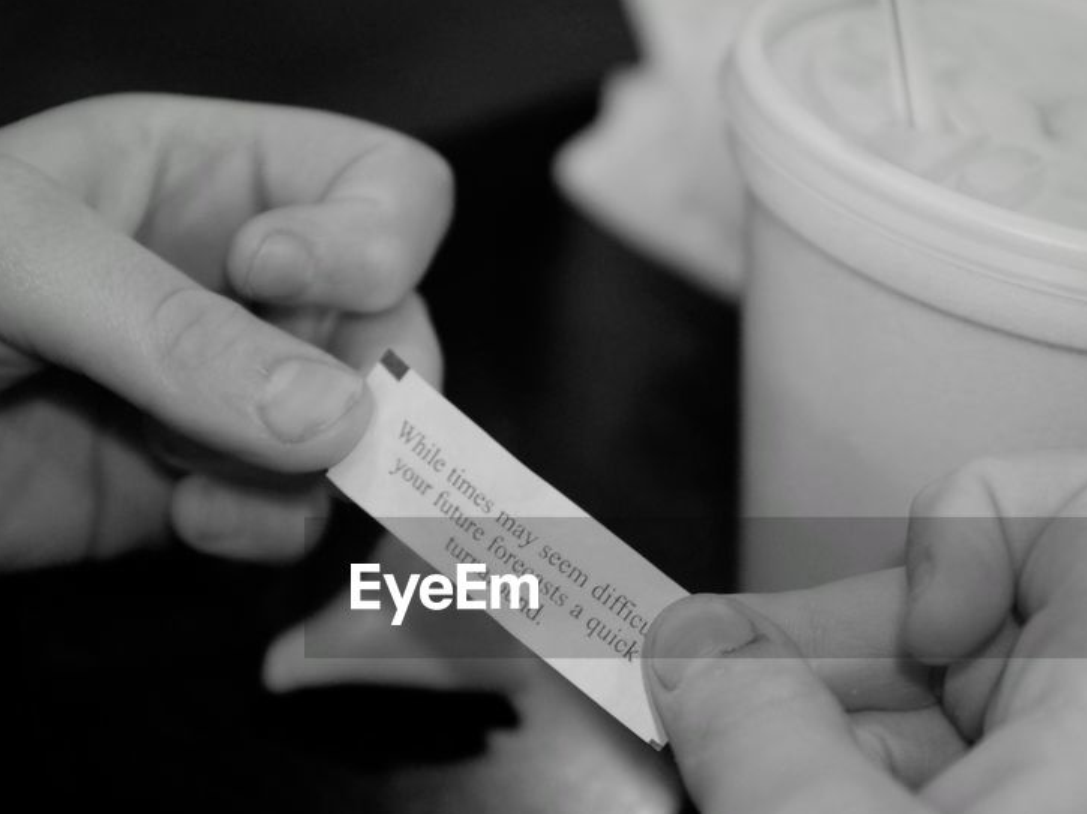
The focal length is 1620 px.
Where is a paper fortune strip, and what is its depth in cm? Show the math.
Position in the image: (510, 537)
Endpoints: (368, 384), (664, 738)
Apparent span = sqrt((664 - 368)**2 + (738 - 384)**2) = 461 px
True span ~ 6.6 cm
Distance = focal length * true span / apparent span = 1620 * 6.6 / 461 = 23.2 cm
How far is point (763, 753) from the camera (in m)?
0.18
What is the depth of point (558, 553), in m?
0.23
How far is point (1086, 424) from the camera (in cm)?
23.7
